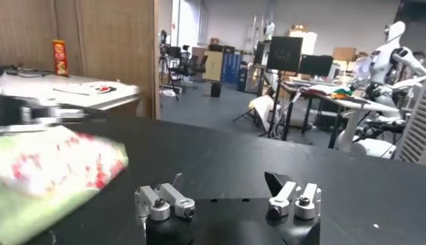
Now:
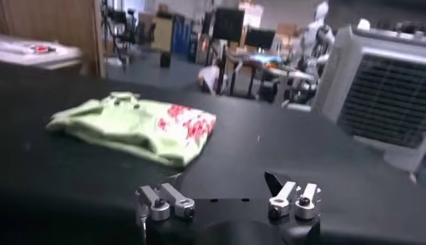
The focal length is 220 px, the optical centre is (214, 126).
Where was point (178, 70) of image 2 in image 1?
[228, 100]
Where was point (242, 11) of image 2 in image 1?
[300, 39]
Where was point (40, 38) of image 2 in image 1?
[105, 78]
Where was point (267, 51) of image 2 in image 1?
[325, 79]
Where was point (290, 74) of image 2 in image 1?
[365, 106]
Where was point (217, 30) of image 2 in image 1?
[272, 60]
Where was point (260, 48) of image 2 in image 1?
[316, 75]
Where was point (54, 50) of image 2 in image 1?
[115, 89]
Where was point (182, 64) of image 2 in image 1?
[231, 94]
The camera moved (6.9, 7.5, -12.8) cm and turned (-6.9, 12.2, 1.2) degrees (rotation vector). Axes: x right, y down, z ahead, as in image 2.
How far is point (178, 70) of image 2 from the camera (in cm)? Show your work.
In image 1: (228, 100)
Lens distortion: small
Without the rotation = (228, 100) rotated by (6.9, -12.2, -1.2) degrees = (180, 72)
Disparity in x = 180 - 178 = 2 px, too small to triangulate
Depth ~ 505.8 cm
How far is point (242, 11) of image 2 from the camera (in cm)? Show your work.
In image 1: (300, 39)
Lens distortion: small
Without the rotation = (300, 39) rotated by (6.9, -12.2, -1.2) degrees = (251, 11)
Disparity in x = 251 - 242 = 9 px, too small to triangulate
Depth ~ 212.4 cm
